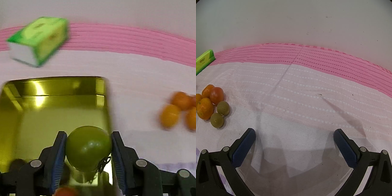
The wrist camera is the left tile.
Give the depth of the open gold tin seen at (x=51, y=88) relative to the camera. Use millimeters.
241
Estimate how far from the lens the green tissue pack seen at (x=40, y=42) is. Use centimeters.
27.6
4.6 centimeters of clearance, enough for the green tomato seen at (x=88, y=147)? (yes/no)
yes
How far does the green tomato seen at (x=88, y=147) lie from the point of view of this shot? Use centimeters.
10.6
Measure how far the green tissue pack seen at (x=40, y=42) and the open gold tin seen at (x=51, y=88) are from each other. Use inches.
4.3
